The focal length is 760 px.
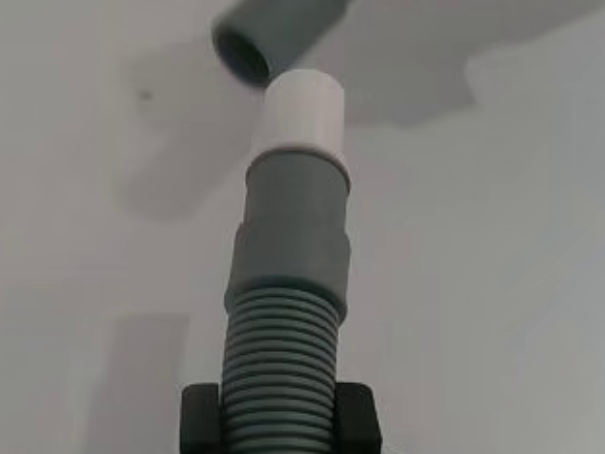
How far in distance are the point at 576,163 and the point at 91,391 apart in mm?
217

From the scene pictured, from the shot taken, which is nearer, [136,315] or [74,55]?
[136,315]

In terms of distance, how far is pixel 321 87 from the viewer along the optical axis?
0.194 meters

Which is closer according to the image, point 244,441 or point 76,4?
point 244,441

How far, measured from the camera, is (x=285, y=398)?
0.512 ft

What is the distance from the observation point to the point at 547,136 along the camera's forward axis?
334mm

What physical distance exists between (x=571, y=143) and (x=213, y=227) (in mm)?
160

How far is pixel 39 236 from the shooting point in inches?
10.08

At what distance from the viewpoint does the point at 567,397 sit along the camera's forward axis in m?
0.250

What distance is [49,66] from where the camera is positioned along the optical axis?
1.023ft

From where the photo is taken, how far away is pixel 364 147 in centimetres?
31.0

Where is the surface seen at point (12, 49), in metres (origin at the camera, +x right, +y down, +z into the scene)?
(-0.119, -0.072, 0.315)

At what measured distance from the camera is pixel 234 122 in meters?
0.307

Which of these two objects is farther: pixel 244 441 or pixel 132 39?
pixel 132 39

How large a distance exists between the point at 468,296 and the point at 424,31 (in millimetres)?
150

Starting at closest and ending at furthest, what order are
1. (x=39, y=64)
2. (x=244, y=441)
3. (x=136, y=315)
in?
1. (x=244, y=441)
2. (x=136, y=315)
3. (x=39, y=64)

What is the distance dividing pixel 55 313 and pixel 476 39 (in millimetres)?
236

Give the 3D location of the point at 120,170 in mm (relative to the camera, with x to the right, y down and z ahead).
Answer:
(-67, -20, 281)

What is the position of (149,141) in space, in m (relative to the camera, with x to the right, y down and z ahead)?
(-0.059, -0.032, 0.293)

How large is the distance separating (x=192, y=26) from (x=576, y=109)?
172 mm

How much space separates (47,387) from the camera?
8.66 inches

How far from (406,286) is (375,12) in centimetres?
15.8

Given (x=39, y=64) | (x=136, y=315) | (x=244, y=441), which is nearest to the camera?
(x=244, y=441)
